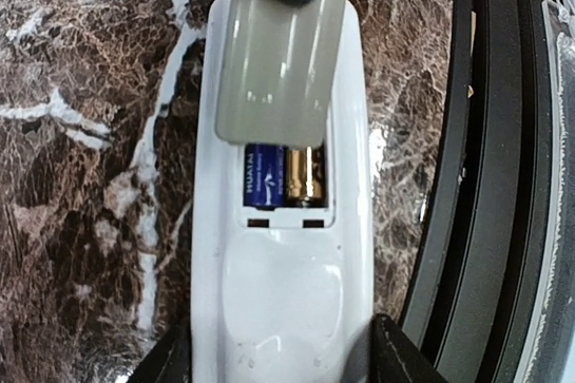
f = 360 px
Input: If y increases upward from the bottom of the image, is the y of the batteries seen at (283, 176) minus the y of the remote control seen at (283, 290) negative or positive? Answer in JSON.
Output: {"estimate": "positive"}
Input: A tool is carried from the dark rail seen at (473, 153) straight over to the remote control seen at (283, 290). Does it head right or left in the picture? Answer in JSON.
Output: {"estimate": "left"}
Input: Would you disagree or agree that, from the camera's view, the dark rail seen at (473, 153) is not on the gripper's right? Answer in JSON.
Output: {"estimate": "disagree"}
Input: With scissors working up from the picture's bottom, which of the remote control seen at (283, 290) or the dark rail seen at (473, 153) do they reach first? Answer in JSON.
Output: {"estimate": "the remote control"}
